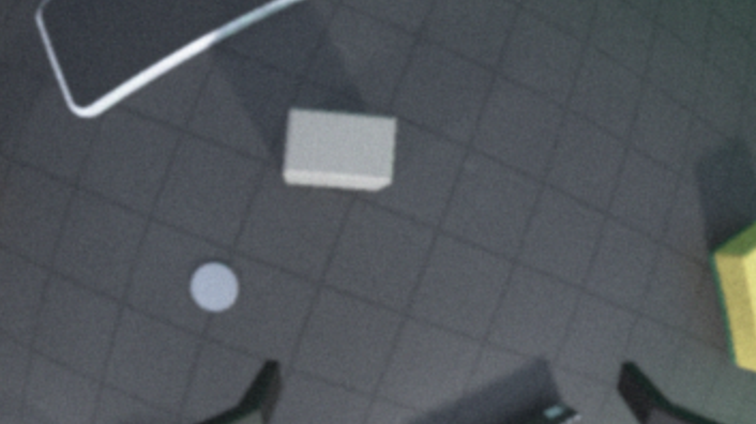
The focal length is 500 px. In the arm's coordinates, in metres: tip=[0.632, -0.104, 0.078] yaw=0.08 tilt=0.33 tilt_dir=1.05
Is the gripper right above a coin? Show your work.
Coin: at (215, 285)
Where the gripper would land: (388, 311)
Error right in the image ≈ -0.083 m
Error up in the image ≈ 0.013 m
Image right, in the arm's axes = (cos(yaw), sin(yaw)) = (cos(0.08), sin(0.08)) = (0.997, 0.080)
Image up, in the arm's axes = (-sin(yaw), cos(yaw)) = (-0.080, 0.997)
Move = error right × image right + error up × image up = -0.083 × (0.997, 0.080) + 0.013 × (-0.080, 0.997) = (-0.084, 0.006) m
New position = tip + move = (0.632, -0.104) + (-0.084, 0.006) = (0.548, -0.098) m
Distance to move = √((-0.084)² + 0.006²) = 0.084 m
Lined up (within 0.02 m)? 0.084 ≥ 0.02, so no
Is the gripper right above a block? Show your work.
Block: at (339, 148)
Where the gripper would land: (388, 311)
Error right in the image ≈ -0.027 m
Error up in the image ≈ 0.071 m
Image right, in the arm's axes = (cos(yaw), sin(yaw)) = (cos(0.08), sin(0.08)) = (0.997, 0.080)
Image up, in the arm's axes = (-sin(yaw), cos(yaw)) = (-0.080, 0.997)
Move = error right × image right + error up × image up = -0.027 × (0.997, 0.080) + 0.071 × (-0.080, 0.997) = (-0.033, 0.069) m
New position = tip + move = (0.632, -0.104) + (-0.033, 0.069) = (0.599, -0.035) m
Distance to move = √((-0.033)² + 0.069²) = 0.076 m
Lined up (within 0.02 m)? 0.076 ≥ 0.02, so no
